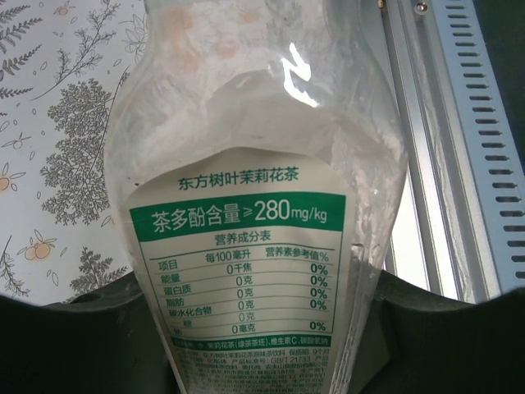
The gap between the jaw tips and the labelled bottle located at (x=246, y=206) is about 3.5 inches.
